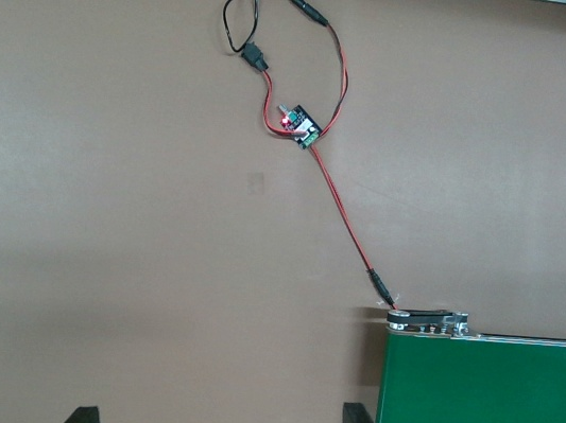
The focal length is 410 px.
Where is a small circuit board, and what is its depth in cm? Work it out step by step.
Location: (296, 119)
Endpoints: (282, 105), (314, 142)
Size in the image = √((314 - 282)² + (142 - 105)²) = 49 px
Real size ≈ 6.5 cm
Depth = focal length · real size / size in the image = 410 · 6.5 / 49 = 54.4 cm
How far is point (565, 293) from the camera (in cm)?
60.1
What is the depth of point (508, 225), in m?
0.584
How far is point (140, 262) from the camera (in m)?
0.561
